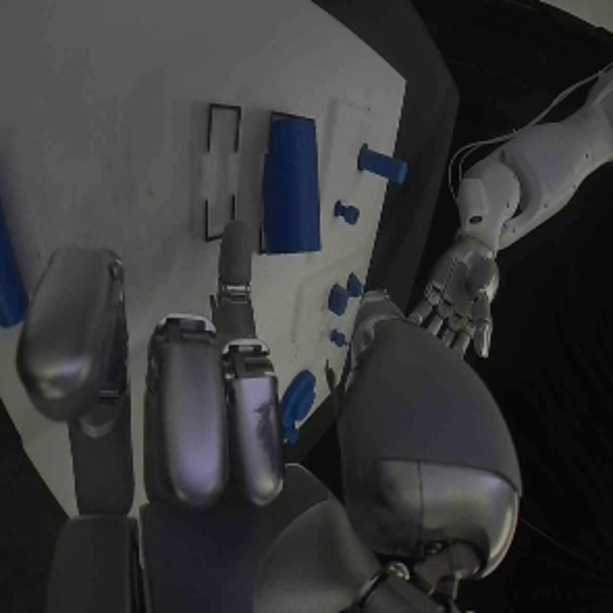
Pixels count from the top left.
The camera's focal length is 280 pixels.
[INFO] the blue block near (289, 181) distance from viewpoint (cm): 14
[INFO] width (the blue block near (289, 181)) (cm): 3
